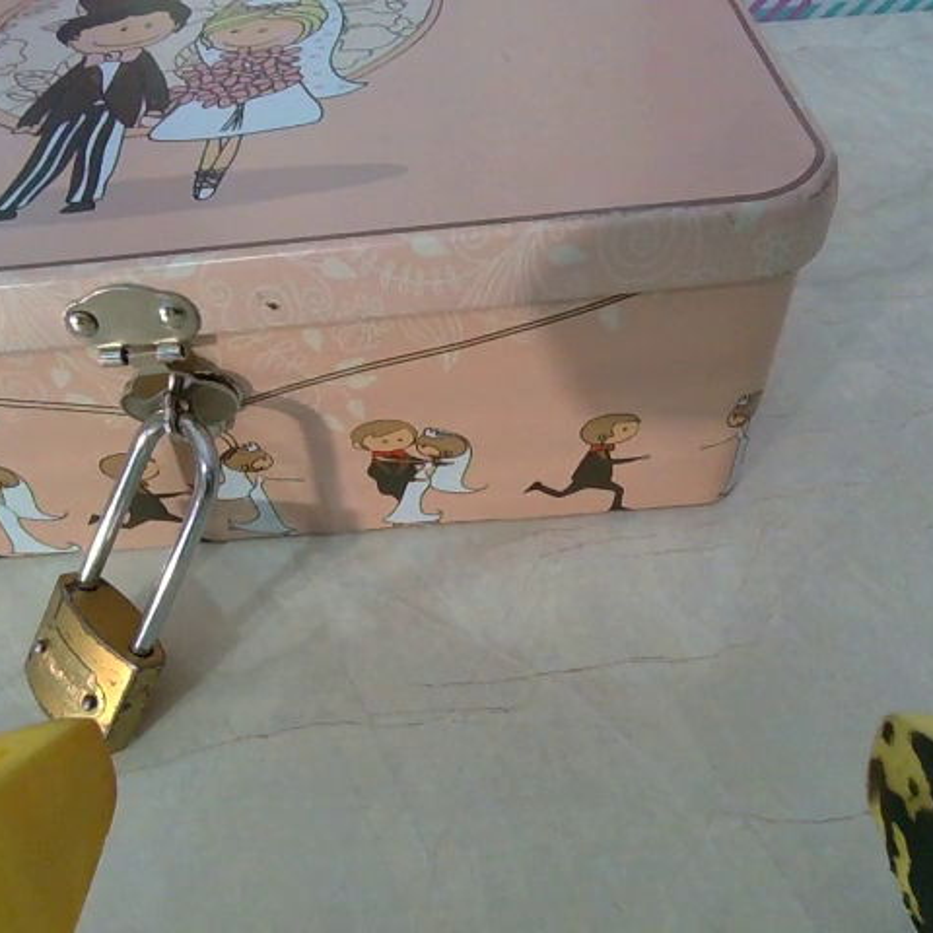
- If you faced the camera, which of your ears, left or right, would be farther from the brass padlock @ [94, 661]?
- Left
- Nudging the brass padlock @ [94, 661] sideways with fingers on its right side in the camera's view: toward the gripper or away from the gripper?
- Away from the gripper
